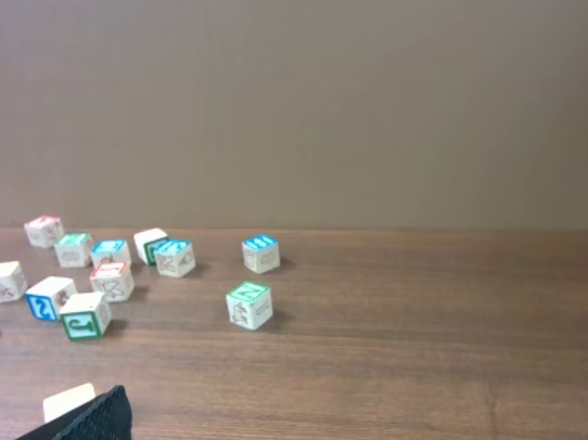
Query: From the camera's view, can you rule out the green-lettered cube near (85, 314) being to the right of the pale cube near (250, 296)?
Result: yes
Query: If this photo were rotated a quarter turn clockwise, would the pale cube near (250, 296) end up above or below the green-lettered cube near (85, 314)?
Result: below
